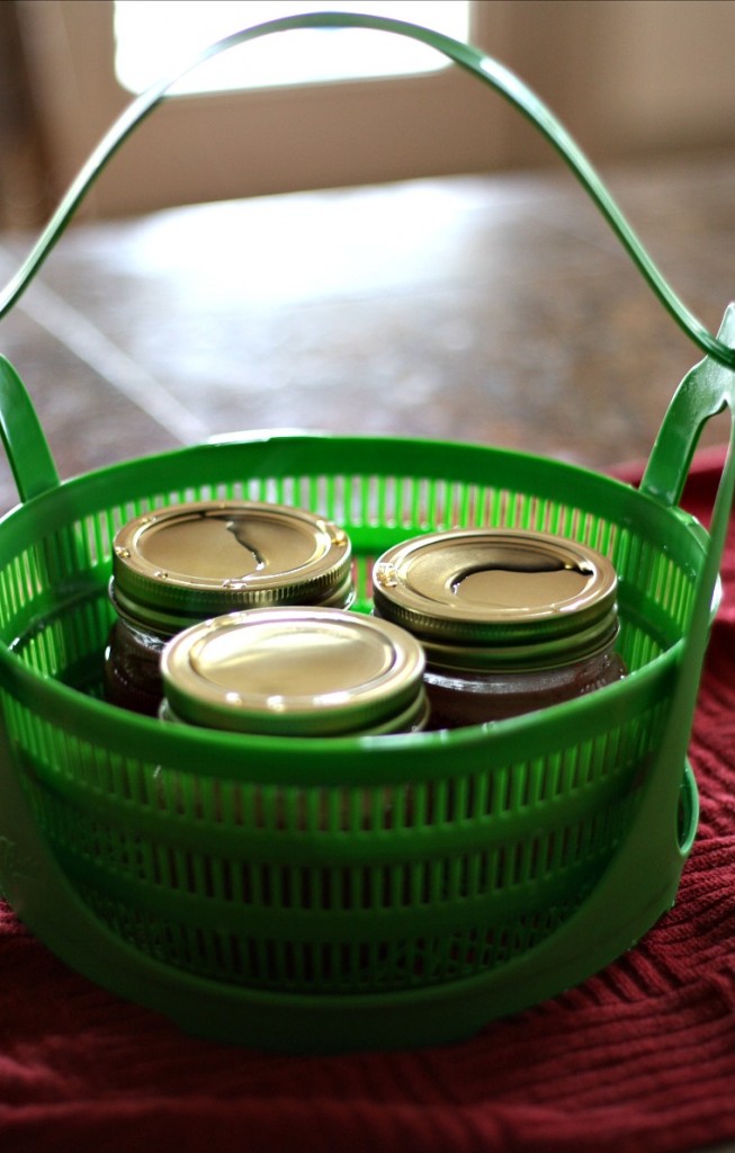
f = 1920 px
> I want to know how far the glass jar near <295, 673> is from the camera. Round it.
52 cm
